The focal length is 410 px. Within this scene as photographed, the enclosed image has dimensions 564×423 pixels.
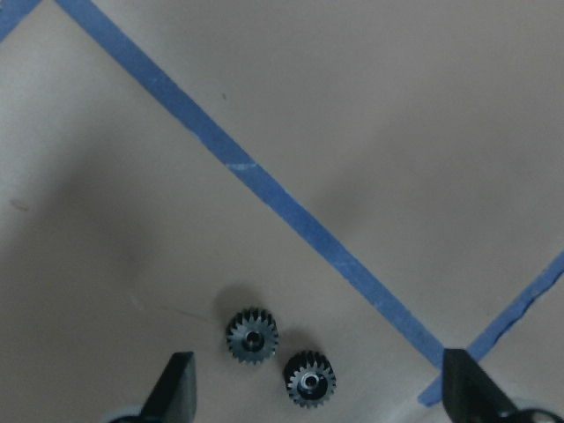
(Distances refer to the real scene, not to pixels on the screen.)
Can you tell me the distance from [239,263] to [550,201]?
145mm

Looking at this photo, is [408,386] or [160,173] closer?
[160,173]

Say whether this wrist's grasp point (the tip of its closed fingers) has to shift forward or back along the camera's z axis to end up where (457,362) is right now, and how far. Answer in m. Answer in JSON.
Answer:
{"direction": "back", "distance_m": 0.028}

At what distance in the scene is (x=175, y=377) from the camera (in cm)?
12.7

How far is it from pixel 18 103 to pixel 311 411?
0.18 metres

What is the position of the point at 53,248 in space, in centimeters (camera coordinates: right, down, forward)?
(-9.4, 1.4, 16.6)

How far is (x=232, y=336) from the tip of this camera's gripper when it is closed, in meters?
0.04

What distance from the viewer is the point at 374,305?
0.605 ft

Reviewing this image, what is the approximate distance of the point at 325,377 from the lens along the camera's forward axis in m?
0.18

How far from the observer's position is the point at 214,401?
0.18 metres

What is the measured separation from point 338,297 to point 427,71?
0.10m

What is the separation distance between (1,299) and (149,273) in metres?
0.06

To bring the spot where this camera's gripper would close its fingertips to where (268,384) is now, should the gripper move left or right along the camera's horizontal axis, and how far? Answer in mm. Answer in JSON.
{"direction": "left", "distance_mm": 20}

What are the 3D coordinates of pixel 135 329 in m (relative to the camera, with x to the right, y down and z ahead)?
(-0.063, 0.049, 0.174)

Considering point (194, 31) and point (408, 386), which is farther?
point (408, 386)

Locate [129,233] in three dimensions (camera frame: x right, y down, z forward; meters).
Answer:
(-0.064, 0.008, 0.168)

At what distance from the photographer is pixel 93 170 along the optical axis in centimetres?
16.4

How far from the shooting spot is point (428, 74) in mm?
174

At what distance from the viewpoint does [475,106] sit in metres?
0.18

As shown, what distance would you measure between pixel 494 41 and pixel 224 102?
0.12m

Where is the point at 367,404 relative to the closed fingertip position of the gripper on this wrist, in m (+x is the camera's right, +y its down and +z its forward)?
(0.026, 0.032, 0.030)

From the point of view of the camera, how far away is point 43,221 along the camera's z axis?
16.4cm

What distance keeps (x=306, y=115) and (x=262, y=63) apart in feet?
0.09

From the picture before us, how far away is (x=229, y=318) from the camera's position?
0.584 feet
